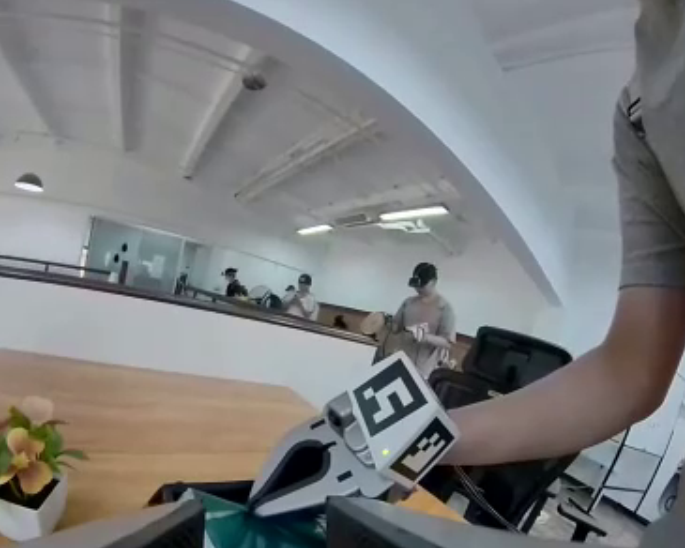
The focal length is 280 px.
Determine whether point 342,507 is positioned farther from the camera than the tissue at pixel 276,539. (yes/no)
no
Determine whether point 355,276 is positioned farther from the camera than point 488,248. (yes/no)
yes
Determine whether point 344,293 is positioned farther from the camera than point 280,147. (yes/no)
yes
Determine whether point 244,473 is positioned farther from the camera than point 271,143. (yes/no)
no
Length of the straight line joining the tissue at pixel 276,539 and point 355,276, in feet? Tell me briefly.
Taking depth into account, the tissue at pixel 276,539 and point 355,276 are 20.2 feet apart.
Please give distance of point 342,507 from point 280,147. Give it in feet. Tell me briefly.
As the crow flies, point 342,507 to point 280,147 is 16.8 feet.
